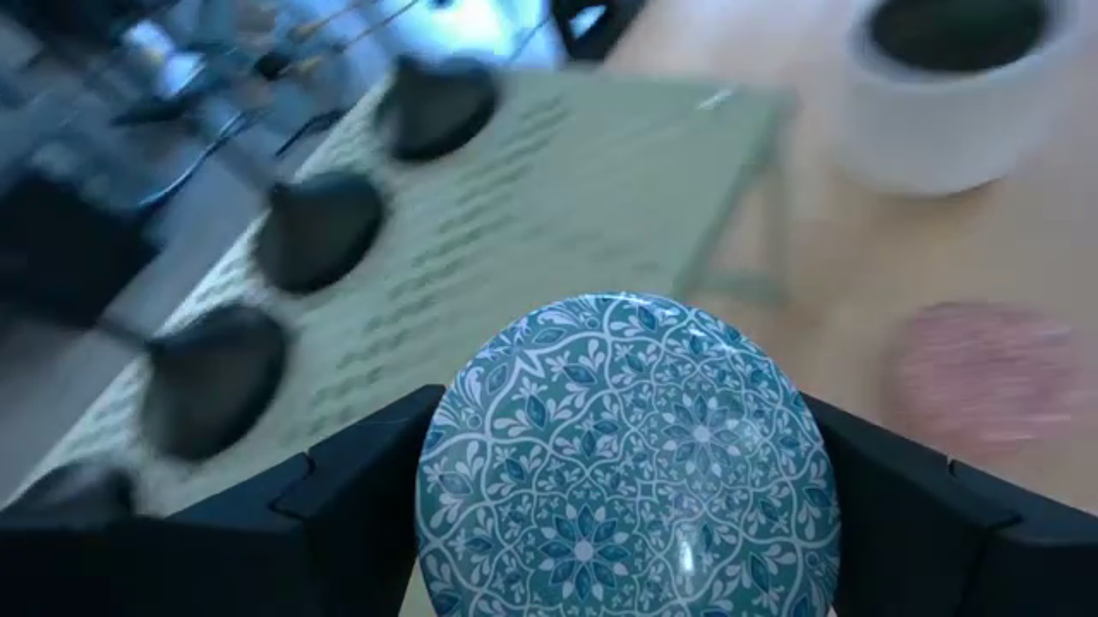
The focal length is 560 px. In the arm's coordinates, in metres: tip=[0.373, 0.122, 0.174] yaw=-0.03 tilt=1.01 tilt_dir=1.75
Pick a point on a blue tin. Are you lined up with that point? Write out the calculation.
Blue tin: pixel (628, 449)
Going straight down, the gripper lands at: (605, 411)
Gap right in the picture ≈ 0.009 m
Gap up in the picture ≈ -0.019 m
Picture right, in the arm's axes = (cos(yaw), sin(yaw)) = (cos(-0.03), sin(-0.03)) = (1.000, -0.030)
Picture up, in the arm's axes = (-sin(yaw), cos(yaw)) = (0.030, 1.000)
Move = gap right · picture right + gap up · picture up = 0.009 · (1.000, -0.030) + (-0.019) · (0.030, 1.000) = (0.008, -0.019) m
Goal = tip + move = (0.373, 0.122) + (0.008, -0.019) = (0.381, 0.103) m
Length of the move = √(0.008² + (-0.019)²) = 0.021 m
Lined up (within 0.02 m)? 0.021 ≥ 0.02, so no
